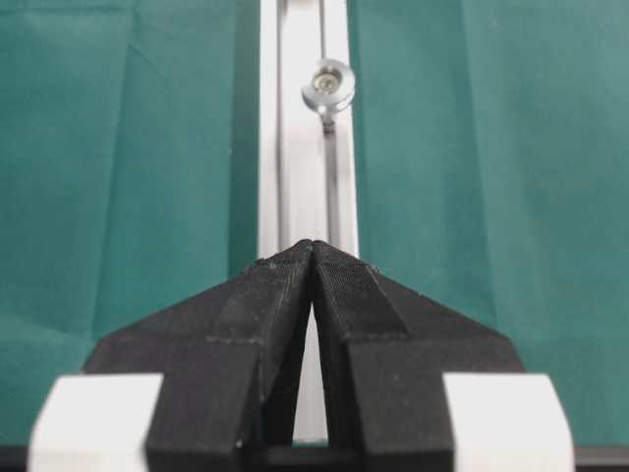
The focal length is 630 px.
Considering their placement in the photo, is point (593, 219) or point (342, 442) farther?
point (593, 219)

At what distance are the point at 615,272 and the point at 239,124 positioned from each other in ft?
0.866

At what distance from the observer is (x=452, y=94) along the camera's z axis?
44.1 cm

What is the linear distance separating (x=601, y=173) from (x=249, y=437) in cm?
41.4

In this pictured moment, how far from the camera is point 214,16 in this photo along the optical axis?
477 mm

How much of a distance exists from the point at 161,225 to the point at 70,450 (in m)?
0.364

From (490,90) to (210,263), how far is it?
0.755ft

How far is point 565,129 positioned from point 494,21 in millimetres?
102

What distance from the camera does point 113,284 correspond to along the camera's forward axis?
394 mm

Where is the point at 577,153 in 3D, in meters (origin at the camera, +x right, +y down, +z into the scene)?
(0.185, -0.053, 0.421)

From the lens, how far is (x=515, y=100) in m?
0.439

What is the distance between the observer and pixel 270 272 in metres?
0.098

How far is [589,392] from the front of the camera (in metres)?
0.358

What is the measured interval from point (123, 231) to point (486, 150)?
0.248 meters

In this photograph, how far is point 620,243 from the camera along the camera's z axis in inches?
15.50

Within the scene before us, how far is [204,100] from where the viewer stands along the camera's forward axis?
0.446m

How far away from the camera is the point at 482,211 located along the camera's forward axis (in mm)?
403

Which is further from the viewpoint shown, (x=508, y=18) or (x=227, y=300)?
(x=508, y=18)

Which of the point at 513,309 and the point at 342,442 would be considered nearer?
the point at 342,442

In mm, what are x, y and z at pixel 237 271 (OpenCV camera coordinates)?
(-42, 25, 397)

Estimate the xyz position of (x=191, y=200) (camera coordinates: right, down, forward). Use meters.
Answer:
(-0.074, -0.021, 0.416)
